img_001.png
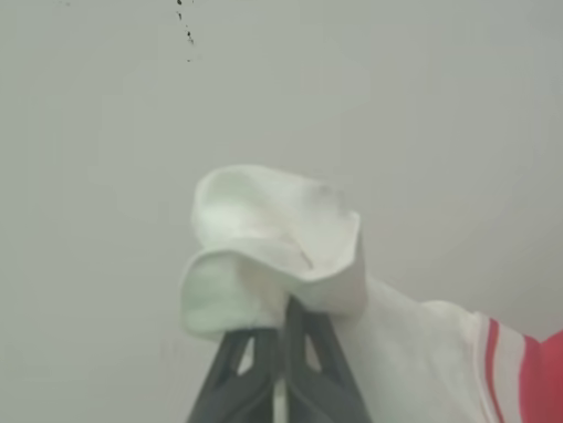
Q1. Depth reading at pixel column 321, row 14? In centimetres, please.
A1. about 46.9 cm

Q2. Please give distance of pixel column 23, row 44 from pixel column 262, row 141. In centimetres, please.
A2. about 19.8 cm

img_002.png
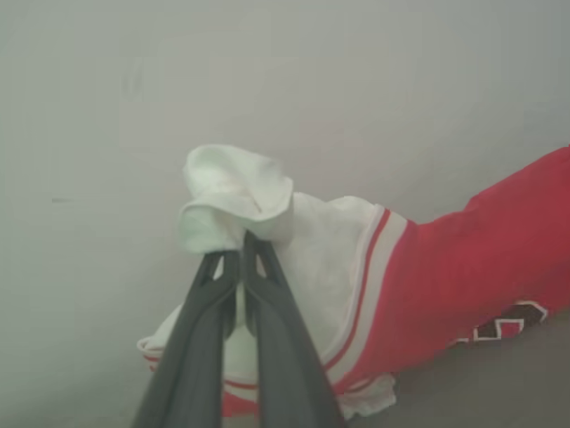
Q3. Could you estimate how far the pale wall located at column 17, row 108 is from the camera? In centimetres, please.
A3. about 29.2 cm

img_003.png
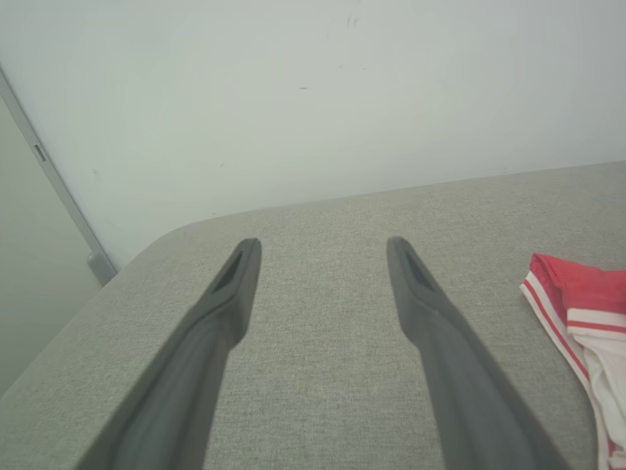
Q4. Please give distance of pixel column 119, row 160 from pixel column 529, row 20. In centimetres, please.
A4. about 86.4 cm

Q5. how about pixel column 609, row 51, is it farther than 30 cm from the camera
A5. yes

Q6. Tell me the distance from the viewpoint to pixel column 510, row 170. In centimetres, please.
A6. about 61.5 cm

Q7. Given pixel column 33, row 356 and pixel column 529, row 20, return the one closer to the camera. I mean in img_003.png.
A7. pixel column 529, row 20

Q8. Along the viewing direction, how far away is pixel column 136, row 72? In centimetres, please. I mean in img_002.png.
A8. about 31.3 cm

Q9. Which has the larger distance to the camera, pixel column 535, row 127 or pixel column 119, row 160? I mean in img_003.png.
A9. pixel column 119, row 160

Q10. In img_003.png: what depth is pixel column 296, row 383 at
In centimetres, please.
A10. about 23.6 cm

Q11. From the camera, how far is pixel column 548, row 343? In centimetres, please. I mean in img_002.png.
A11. about 31.5 cm

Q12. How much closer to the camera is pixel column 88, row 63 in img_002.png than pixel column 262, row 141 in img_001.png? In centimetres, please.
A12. 17.8 cm

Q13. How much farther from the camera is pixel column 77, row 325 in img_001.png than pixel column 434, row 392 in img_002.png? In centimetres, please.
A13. 17.5 cm

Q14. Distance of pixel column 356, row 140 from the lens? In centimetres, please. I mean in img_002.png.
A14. about 41.7 cm

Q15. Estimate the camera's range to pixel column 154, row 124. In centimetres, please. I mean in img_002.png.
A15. about 33.7 cm

